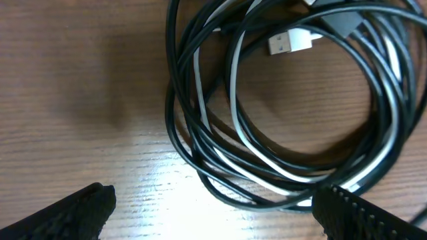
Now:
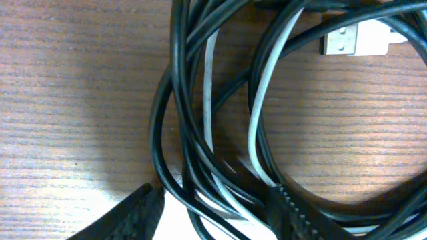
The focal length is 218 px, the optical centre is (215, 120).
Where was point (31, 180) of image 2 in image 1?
[72, 166]
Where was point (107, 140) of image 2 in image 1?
[123, 131]
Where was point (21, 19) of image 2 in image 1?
[63, 56]
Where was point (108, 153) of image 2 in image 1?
[125, 140]
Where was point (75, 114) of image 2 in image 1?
[100, 115]
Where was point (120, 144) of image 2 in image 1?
[132, 133]
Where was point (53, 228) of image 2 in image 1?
hidden
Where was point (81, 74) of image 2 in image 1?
[103, 87]
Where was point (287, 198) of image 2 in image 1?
on the gripper
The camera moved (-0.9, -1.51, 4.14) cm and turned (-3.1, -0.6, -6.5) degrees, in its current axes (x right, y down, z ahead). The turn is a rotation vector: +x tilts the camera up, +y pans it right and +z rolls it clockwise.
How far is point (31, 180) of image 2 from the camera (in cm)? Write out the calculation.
Same point in image 1: (72, 166)
Lens distortion: small
Without the rotation = (72, 166) rotated by (3.1, 0.6, 6.5) degrees = (73, 138)
Parallax in x = 73 - 31 = 42 px
Pixels from centre = 73 - 215 = -142 px
Depth = (focal length * move right - pixels from centre * move ahead) / parallax = (218 * (-0.9) - (-142) * 4.14) / 42 = (-196.2 - (-587.88)) / 42 = 391.68 / 42 = 9.3 cm
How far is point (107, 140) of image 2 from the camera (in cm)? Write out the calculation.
Same point in image 1: (123, 131)
Lens distortion: small
Without the rotation = (123, 131) rotated by (3.1, 0.6, 6.5) degrees = (126, 109)
Parallax in y = 109 - 140 = -31 px
Pixels from centre = 109 - 120 = -11 px
Depth = (focal length * move down - pixels from centre * move ahead) / parallax = (218 * (-1.51) - (-11) * 4.14) / (-31) = (-329.18 - (-45.54)) / (-31) = -283.64 / (-31) = 9.1 cm
